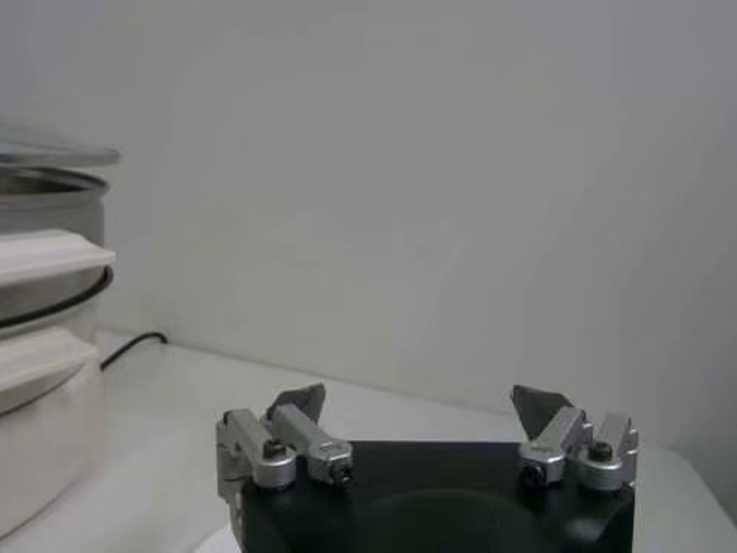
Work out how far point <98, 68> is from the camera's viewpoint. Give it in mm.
615 millimetres
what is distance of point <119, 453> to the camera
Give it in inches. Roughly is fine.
17 inches
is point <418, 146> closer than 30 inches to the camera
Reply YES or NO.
YES
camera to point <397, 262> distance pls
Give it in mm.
555 millimetres
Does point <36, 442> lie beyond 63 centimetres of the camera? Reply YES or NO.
NO
